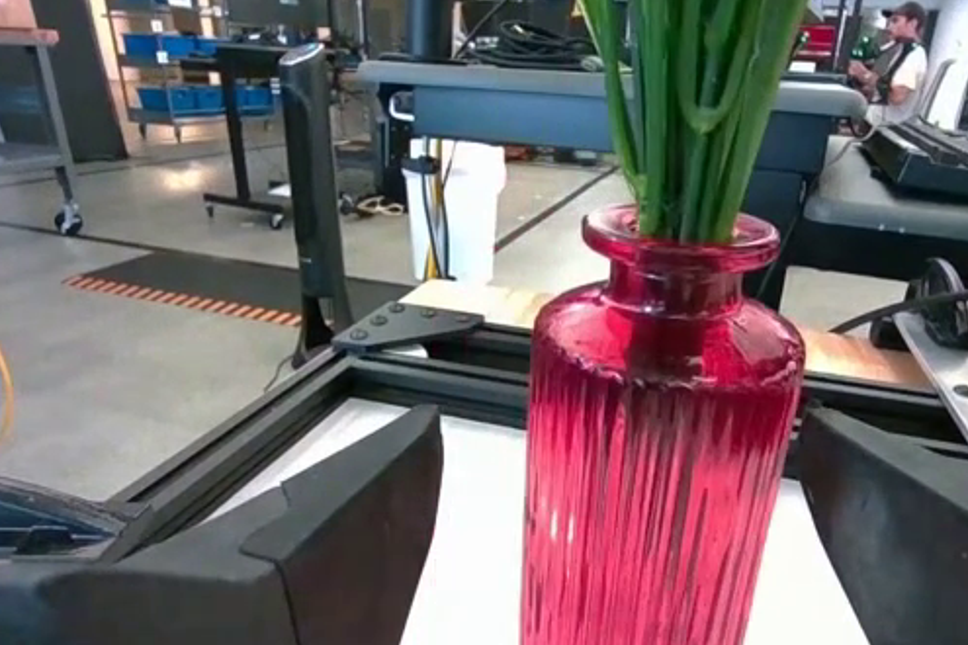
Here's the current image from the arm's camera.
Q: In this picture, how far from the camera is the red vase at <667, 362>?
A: 10.1 centimeters.
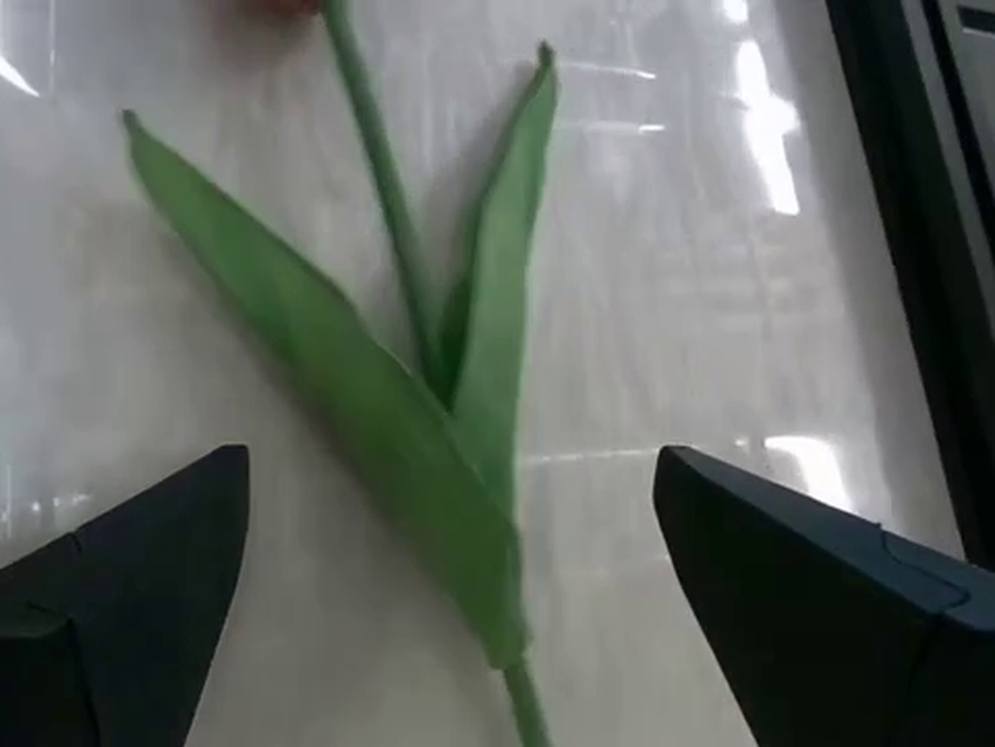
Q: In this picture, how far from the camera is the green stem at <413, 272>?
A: 11.9 centimeters.
